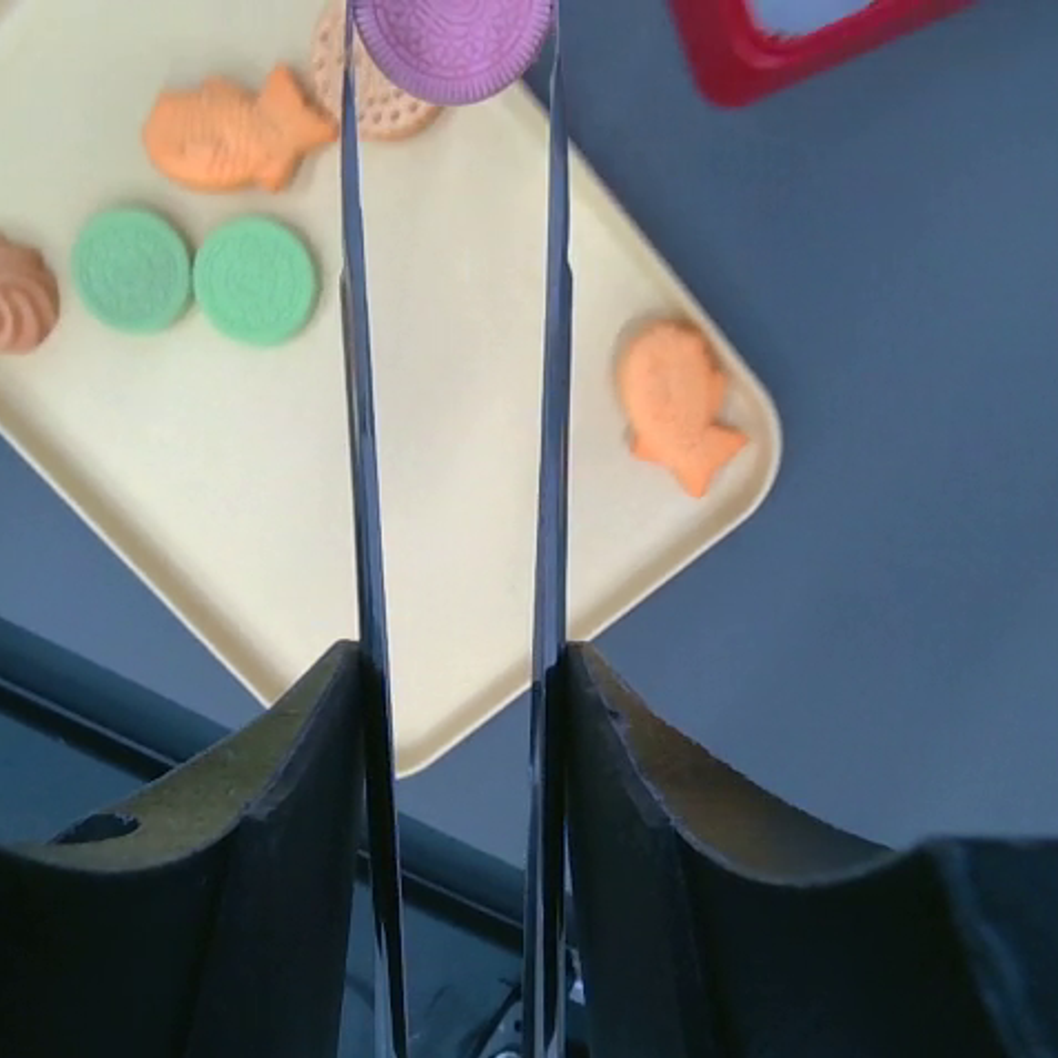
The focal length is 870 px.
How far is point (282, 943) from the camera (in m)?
0.073
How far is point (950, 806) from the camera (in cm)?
35.7
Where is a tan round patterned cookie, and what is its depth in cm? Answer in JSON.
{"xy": [391, 116], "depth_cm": 28.8}
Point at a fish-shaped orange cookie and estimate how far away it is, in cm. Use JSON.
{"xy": [673, 387], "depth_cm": 30.0}
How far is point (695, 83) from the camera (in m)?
0.292
